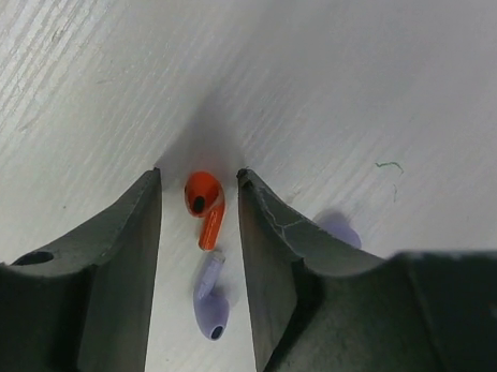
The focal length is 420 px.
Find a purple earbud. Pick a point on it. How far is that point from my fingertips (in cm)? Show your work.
Where the fingertips would meet: pixel (199, 177), depth ≈ 14.9 cm
Purple earbud: pixel (210, 306), depth ≈ 16.5 cm
Ahead = object depth − fingertip depth = 16.5 − 14.9 = 1.6 cm
Right of the fingertips ≈ 0.4 cm
Down from the fingertips ≈ 5.3 cm
Distance = √(ahead² + right² + down²) = √(1.6² + 0.4² + 5.3²) = 5.6 cm
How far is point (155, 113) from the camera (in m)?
0.144
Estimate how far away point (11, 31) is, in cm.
13.5
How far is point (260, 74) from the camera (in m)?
0.141
